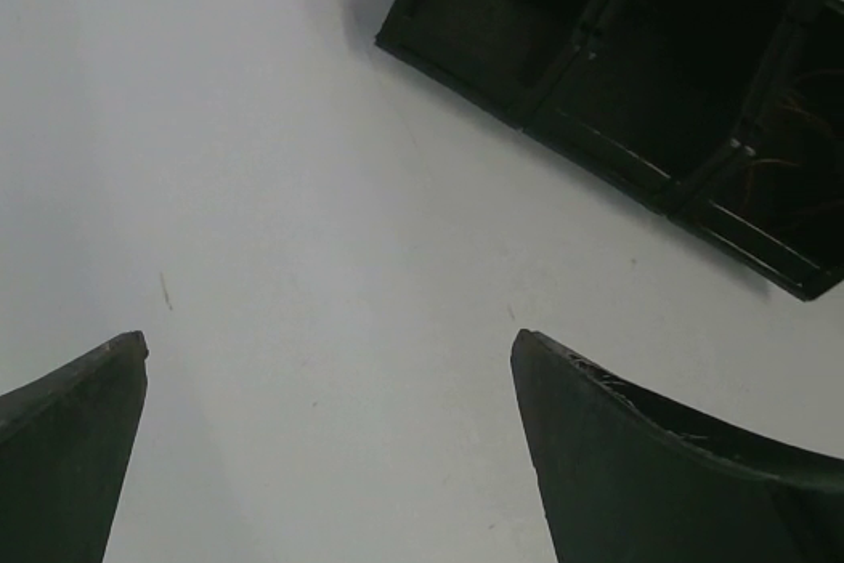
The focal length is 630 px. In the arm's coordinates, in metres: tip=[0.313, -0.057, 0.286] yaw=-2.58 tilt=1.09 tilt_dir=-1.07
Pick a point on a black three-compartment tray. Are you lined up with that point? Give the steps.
Black three-compartment tray: at (589, 10)
Where the gripper would land, going straight down: (292, 380)
Error right in the picture ≈ 0.189 m
Error up in the picture ≈ 0.232 m
Picture right, in the arm's axes = (cos(yaw), sin(yaw)) = (cos(-2.58), sin(-2.58)) = (-0.846, -0.533)
Picture up, in the arm's axes = (-sin(yaw), cos(yaw)) = (0.533, -0.846)
Move = error right · picture right + error up · picture up = 0.189 · (-0.846, -0.533) + 0.232 · (0.533, -0.846) = (-0.036, -0.297) m
Goal = tip + move = (0.313, -0.057) + (-0.036, -0.297) = (0.277, -0.354) m
Length of the move = √((-0.036)² + (-0.297)²) = 0.299 m
Lined up (within 0.02 m)? 0.299 ≥ 0.02, so no
